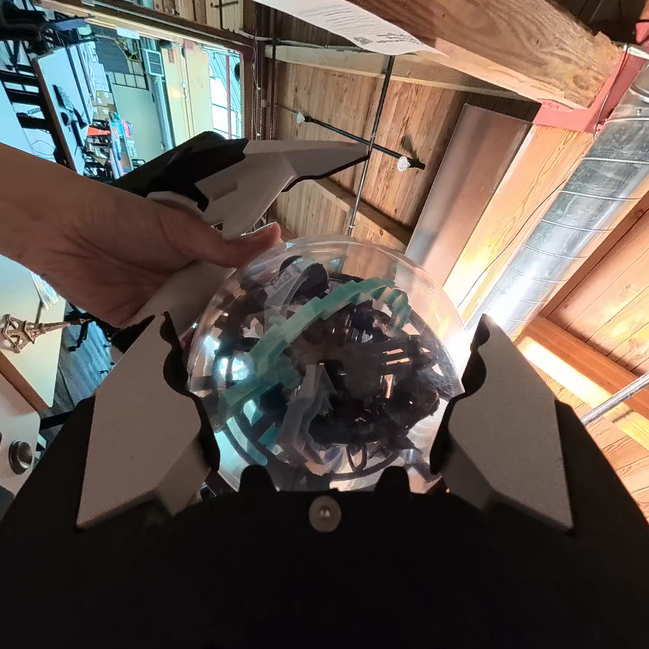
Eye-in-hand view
Which of the spot at (522, 203) and the spot at (570, 93) is at the front, depth-wise? Tell me briefly.

Looks like the spot at (570, 93).

Would you say the spot at (357, 481) sits under 0.06 m away from the camera?

no

What's the straight distance from the spot at (570, 93) over to the spot at (522, 203)? Tell me briefly.

~0.48 m

Looking at this photo, what's the depth of the spot at (607, 366)? Tell me briefly.

Close to 1.64 m.

